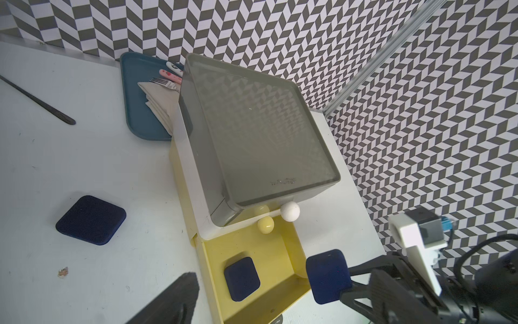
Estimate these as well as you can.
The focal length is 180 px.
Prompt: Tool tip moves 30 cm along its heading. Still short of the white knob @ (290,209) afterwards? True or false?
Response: false

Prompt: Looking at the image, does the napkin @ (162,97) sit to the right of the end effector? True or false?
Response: false

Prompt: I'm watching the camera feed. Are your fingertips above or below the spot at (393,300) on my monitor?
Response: In the 2D image, the fingertips are above the spot at (393,300).

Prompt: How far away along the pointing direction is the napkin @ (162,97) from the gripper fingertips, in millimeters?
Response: Something like 359 mm.

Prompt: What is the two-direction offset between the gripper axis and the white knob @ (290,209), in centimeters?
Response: It's 2.3 cm to the right and 7.6 cm down.

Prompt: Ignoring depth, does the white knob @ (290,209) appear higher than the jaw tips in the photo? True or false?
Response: True.

